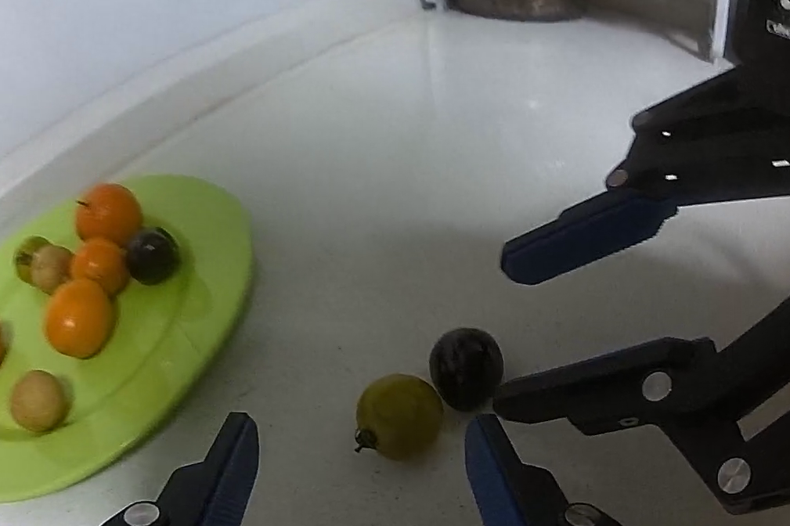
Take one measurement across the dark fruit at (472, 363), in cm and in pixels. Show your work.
Real size ≈ 2.5 cm
Edges: (436, 388), (498, 346)
Size in pixels = √((498 − 436)² + (388 − 346)²) = 75 px
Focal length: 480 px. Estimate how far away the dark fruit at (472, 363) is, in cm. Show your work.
Distance from the camera = focal length × real size / size in pixels = 480 × 2.5 / 75 = 16.0 cm
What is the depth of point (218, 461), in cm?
9.3
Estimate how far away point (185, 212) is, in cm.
25.2
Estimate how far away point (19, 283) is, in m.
0.25
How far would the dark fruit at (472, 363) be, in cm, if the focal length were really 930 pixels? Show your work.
Distance from the camera = focal length × real size / size in pixels = 930 × 2.5 / 75 = 31.0 cm
